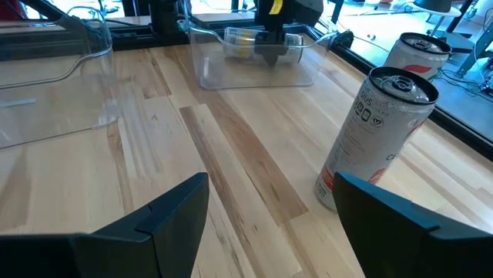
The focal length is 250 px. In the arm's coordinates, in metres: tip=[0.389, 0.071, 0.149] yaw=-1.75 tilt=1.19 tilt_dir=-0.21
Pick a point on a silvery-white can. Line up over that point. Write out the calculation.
Silvery-white can: at (239, 45)
Where the gripper would land: below the image
Gap right in the image: about -0.025 m
Gap up in the image: about 0.336 m
Image right, in the arm's axes = (cos(yaw), sin(yaw)) = (cos(-1.75), sin(-1.75)) = (-0.178, -0.984)
Image up, in the arm's axes = (-sin(yaw), cos(yaw)) = (0.984, -0.178)
Move = gap right * image right + gap up * image up = -0.025 * (-0.178, -0.984) + 0.336 * (0.984, -0.178) = (0.335, -0.035) m
Goal = tip + move = (0.389, 0.071) + (0.335, -0.035) = (0.724, 0.036) m
Distance to move = sqrt(0.335^2 + (-0.035)^2) = 0.337 m
Already lined up (within 0.02 m)? 0.337 >= 0.02, so no
